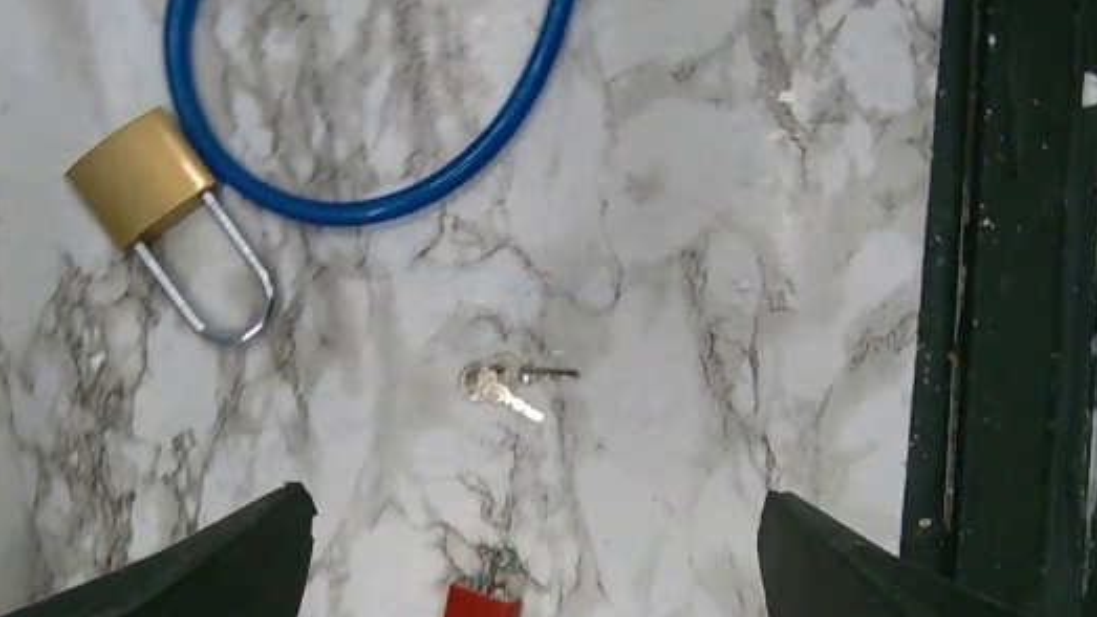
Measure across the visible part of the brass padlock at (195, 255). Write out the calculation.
Real span: about 11.3 cm
Opposite edges: (111, 137), (253, 337)
Span in pixels = sqrt((253 - 111)^2 + (337 - 137)^2) = 245 px
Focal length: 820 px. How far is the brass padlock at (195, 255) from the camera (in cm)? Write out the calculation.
Depth = focal length * real span / span in pixels = 820 * 11.3 / 245 = 37.8 cm
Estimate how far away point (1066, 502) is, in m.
0.400
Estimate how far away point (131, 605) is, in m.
0.090
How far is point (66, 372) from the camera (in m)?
0.400
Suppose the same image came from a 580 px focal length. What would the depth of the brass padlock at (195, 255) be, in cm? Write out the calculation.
Depth = focal length * real span / span in pixels = 580 * 11.3 / 245 = 26.8 cm
